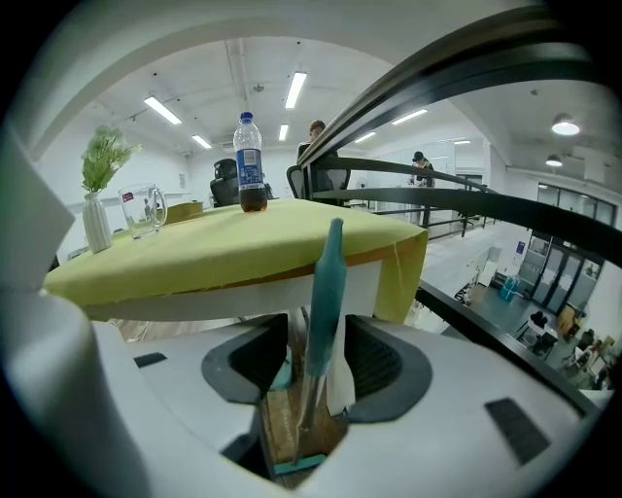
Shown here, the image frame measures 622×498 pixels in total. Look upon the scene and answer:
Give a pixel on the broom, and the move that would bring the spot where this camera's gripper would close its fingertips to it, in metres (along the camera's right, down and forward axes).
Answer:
(328, 293), offset (0.016, -0.020, -0.009)

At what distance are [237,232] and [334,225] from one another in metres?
0.095

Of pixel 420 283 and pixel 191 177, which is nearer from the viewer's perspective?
pixel 420 283

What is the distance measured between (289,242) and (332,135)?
1.596ft

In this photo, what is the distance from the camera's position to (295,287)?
10.6 centimetres

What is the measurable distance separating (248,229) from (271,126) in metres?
5.789

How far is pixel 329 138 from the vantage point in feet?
1.446

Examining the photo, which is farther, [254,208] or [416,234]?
[254,208]

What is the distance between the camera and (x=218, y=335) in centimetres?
6.1

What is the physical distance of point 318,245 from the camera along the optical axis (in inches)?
3.68

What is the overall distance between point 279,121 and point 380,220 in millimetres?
5532

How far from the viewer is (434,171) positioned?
115.6cm

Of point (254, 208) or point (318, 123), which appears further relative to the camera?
point (318, 123)

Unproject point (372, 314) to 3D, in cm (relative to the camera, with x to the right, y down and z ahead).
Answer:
(7.2, 8.6, 16.4)

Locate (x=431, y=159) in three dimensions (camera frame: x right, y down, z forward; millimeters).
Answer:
(3441, -2537, 3260)

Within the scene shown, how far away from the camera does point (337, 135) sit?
0.394 m

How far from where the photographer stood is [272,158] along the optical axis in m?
5.128

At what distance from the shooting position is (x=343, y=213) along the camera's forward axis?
0.579 ft
